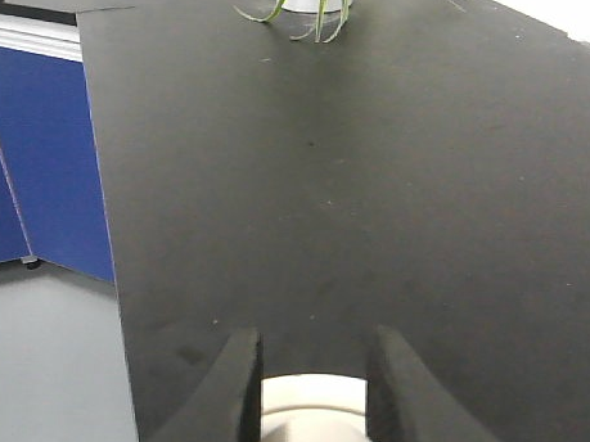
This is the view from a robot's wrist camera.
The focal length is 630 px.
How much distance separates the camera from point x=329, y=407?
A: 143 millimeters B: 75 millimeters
A
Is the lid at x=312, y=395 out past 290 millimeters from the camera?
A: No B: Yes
A
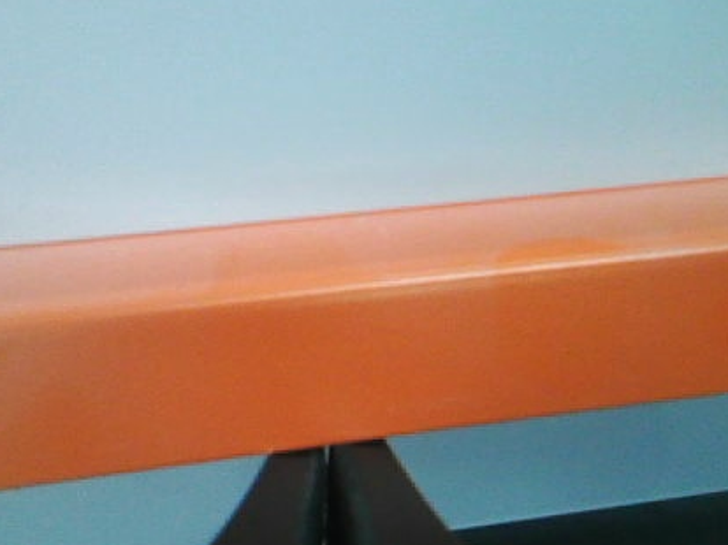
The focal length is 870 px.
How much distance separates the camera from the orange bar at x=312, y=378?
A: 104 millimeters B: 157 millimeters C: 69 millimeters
A
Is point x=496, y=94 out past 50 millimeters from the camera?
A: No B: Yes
B
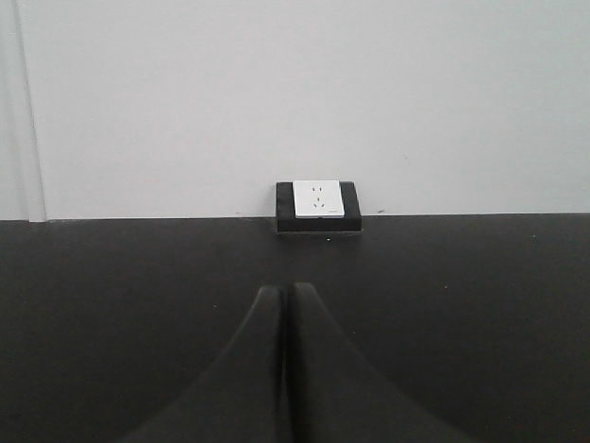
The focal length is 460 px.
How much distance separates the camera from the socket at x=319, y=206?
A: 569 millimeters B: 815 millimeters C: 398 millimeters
B
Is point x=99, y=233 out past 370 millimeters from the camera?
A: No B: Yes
B
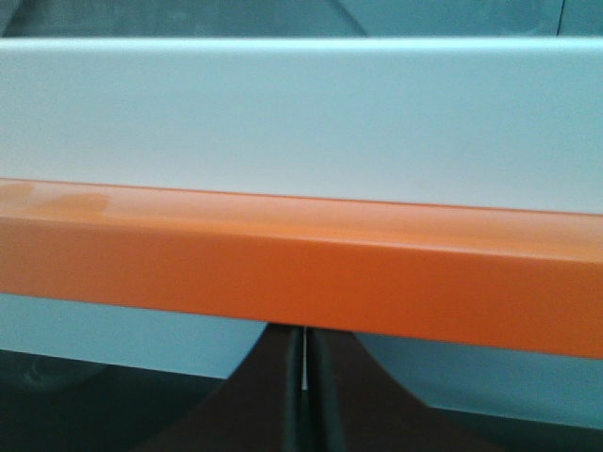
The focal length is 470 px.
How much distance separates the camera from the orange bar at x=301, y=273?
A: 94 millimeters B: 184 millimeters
A
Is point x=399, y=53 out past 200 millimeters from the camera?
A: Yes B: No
B
